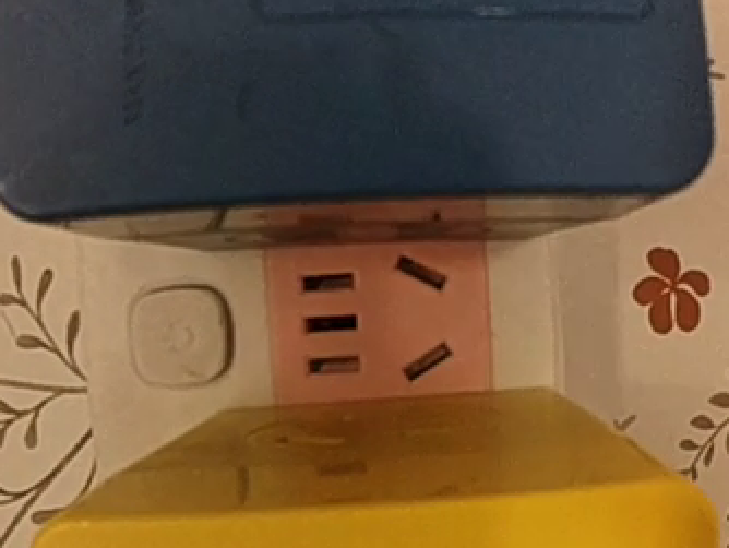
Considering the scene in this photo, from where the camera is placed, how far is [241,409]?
0.365ft

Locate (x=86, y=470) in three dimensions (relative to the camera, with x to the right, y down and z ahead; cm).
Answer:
(-5.8, 4.0, 14.4)

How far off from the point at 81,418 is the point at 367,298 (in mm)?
72

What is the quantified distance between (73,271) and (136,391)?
0.044 metres

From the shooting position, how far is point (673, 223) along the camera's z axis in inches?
5.54

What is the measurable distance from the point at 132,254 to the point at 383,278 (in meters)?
0.040

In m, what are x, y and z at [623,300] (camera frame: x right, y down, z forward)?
(0.051, 0.005, 0.141)

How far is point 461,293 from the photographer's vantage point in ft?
0.371

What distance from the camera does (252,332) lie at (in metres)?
0.113

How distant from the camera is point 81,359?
14.5 centimetres

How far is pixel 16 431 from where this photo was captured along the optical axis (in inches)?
5.71

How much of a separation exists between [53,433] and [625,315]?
0.120 metres

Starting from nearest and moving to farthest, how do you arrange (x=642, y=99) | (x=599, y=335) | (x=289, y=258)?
(x=642, y=99) → (x=289, y=258) → (x=599, y=335)

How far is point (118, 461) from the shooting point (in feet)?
0.376

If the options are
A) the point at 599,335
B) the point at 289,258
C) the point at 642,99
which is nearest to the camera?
the point at 642,99

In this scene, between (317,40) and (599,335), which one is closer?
(317,40)

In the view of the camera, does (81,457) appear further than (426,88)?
Yes

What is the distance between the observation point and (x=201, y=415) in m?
0.113

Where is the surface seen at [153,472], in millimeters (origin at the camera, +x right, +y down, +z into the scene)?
(-21, 20, 71)

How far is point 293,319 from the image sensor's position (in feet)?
0.370

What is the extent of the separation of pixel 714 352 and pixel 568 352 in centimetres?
3.2

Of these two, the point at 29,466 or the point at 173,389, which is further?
the point at 29,466

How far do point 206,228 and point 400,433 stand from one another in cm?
3.3
